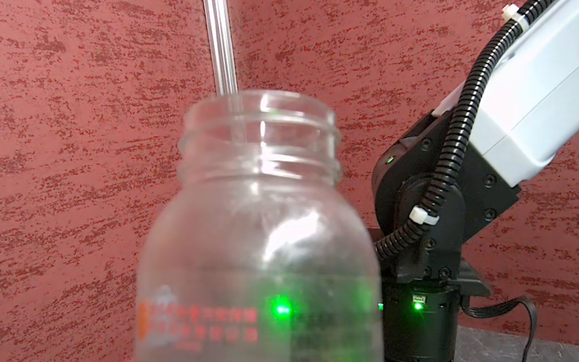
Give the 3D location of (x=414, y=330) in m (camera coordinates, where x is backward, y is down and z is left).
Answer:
(-0.245, 0.086, -0.076)

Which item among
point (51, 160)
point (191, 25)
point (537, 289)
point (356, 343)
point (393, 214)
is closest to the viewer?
point (356, 343)

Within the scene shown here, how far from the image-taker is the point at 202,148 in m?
0.076

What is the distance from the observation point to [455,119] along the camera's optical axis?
0.723 ft

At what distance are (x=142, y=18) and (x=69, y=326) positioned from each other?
1.575ft

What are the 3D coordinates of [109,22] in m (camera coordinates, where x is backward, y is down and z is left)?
(-0.612, -0.233, 0.286)

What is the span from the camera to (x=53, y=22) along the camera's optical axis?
53.2 cm

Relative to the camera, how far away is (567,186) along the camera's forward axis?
588 millimetres

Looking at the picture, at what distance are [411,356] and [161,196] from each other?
21.46 inches

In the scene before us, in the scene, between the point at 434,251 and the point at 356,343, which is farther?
the point at 434,251

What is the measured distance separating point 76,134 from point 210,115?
566 millimetres

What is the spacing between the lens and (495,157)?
22.2cm

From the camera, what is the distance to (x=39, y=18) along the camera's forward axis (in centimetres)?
51.6

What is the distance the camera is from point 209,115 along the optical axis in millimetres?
77

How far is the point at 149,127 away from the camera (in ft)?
2.211

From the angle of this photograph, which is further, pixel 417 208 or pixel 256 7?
pixel 256 7

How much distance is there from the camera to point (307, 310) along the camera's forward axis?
62mm

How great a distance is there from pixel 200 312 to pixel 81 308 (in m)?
0.596

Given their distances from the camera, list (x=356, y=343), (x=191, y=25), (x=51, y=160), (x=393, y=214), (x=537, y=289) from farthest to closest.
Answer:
(x=191, y=25), (x=537, y=289), (x=51, y=160), (x=393, y=214), (x=356, y=343)

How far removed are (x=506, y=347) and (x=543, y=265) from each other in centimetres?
13.7

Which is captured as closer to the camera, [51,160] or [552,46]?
[552,46]

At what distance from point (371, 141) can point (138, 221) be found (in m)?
0.425

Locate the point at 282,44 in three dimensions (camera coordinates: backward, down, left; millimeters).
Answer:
(-776, -244, 18)
